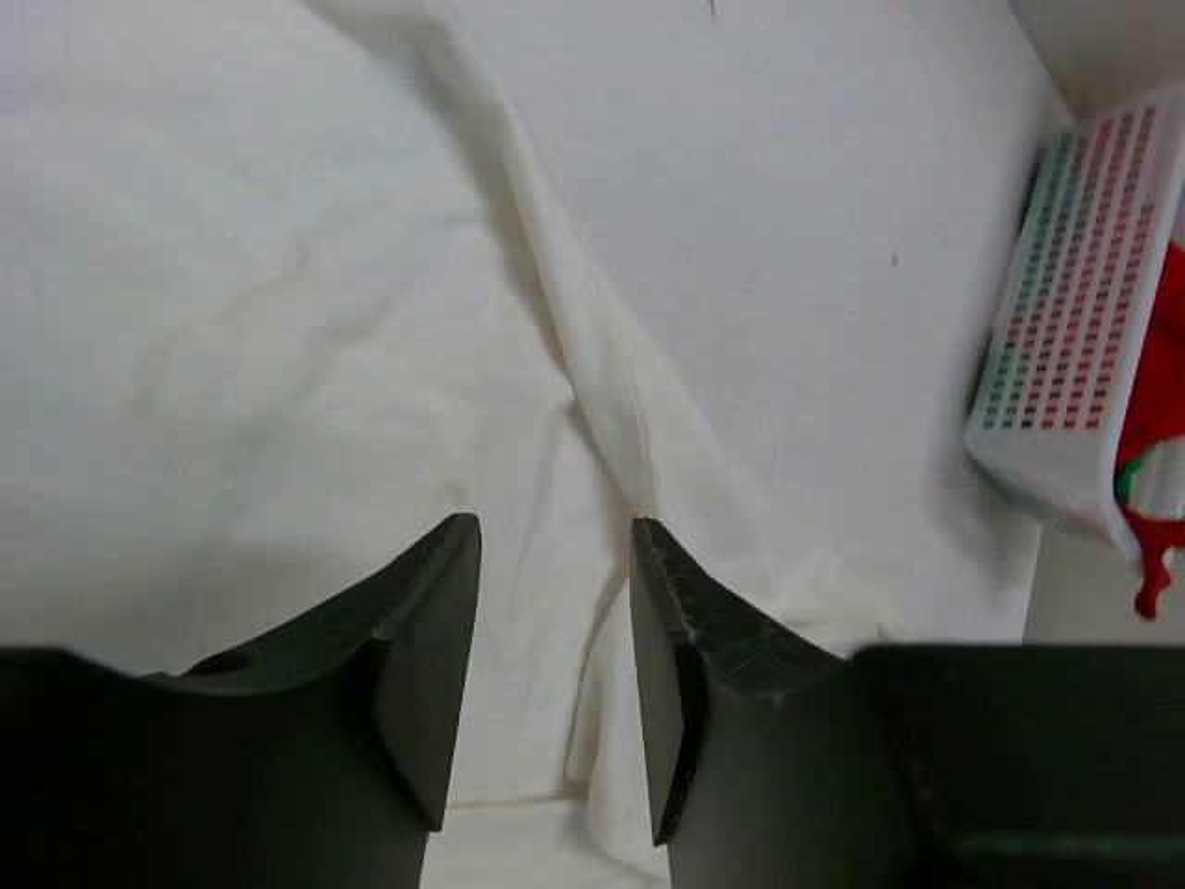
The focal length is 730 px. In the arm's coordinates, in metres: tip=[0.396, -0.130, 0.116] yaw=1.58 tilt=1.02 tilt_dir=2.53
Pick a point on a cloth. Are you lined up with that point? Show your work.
Cloth: at (276, 334)
Spot straight below the gripper: (335, 476)
Gap right in the picture ≈ -0.017 m
Gap up in the picture ≈ 0.043 m
Picture right, in the arm's axes = (cos(yaw), sin(yaw)) = (cos(1.58), sin(1.58)) = (-0.009, 1.000)
Picture up, in the arm's axes = (-sin(yaw), cos(yaw)) = (-1.000, -0.009)
Move = gap right · picture right + gap up · picture up = -0.017 · (-0.009, 1.000) + 0.043 · (-1.000, -0.009) = (-0.043, -0.017) m
Goal = tip + move = (0.396, -0.130) + (-0.043, -0.017) = (0.353, -0.147) m
Distance to move = √((-0.043)² + (-0.017)²) = 0.046 m
Lined up (within 0.02 m)? 0.046 ≥ 0.02, so no
